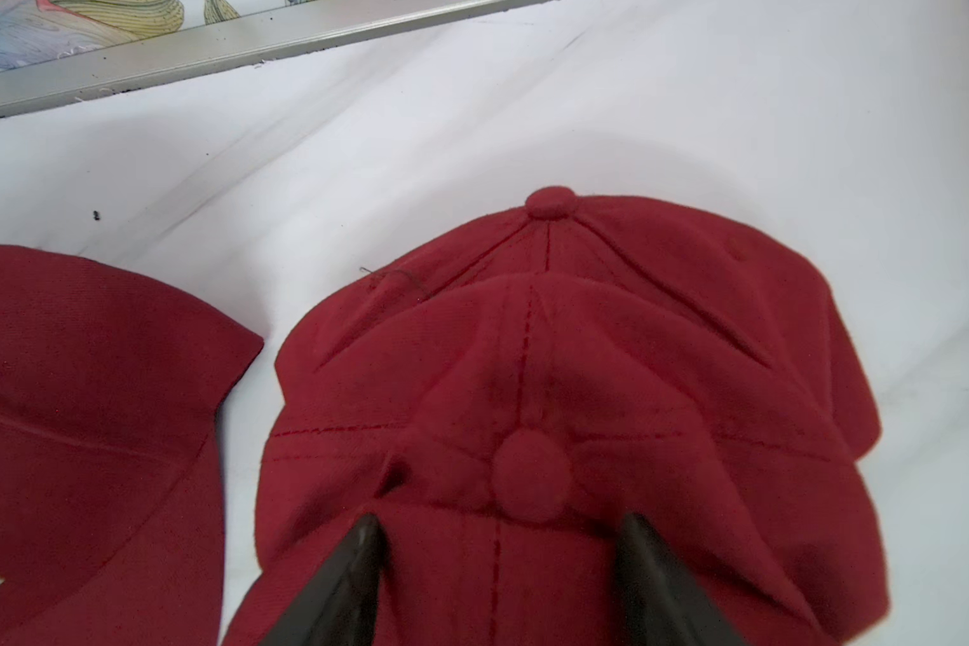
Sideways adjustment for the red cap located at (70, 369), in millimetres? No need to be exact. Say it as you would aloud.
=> Left: one hundred forty-one millimetres
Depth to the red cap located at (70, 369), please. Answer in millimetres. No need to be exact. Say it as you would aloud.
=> One hundred thirty-nine millimetres
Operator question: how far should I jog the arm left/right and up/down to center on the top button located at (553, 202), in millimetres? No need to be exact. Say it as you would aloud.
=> Right: fifteen millimetres and up: fifty-five millimetres
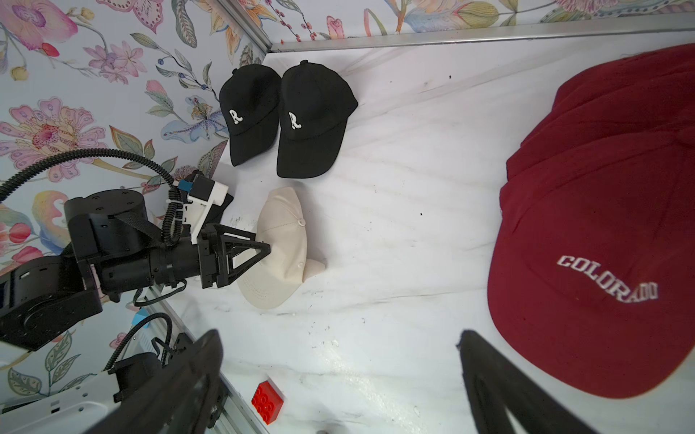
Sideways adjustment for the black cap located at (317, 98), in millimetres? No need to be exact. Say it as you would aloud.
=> Left: forty-five millimetres
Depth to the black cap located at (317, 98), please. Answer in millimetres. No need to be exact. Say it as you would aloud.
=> Four hundred forty-five millimetres
